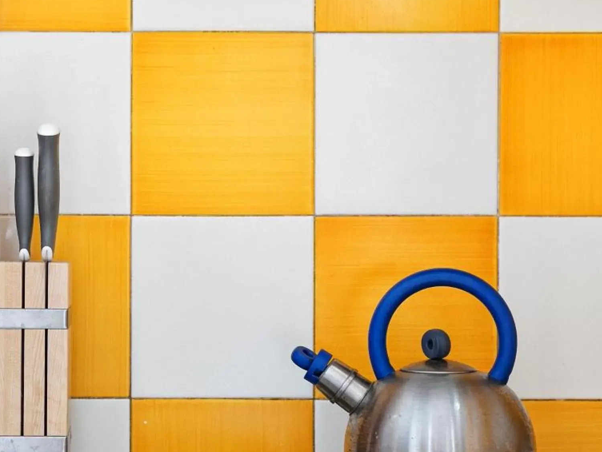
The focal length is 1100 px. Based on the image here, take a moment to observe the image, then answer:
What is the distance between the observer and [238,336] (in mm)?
1522

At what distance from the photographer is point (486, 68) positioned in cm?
157

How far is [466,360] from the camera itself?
61.1 inches

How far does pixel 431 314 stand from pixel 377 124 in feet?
0.90

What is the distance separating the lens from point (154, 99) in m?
1.52

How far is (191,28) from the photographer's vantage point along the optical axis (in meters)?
1.53

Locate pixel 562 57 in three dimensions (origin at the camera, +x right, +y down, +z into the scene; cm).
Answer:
(36, -23, 158)

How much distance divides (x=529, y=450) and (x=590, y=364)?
266 mm

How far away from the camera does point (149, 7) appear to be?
152cm

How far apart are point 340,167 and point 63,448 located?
1.77ft

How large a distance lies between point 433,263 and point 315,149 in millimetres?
227

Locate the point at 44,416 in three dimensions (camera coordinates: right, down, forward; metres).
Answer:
(-0.32, 0.24, 1.35)

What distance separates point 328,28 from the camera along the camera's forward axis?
1548 millimetres

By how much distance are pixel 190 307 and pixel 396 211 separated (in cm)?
32

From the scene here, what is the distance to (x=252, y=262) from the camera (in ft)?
5.01

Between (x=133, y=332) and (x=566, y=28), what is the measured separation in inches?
28.9

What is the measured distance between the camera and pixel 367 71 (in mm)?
1553

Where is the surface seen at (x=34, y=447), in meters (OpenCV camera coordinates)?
(-0.33, 0.28, 1.34)
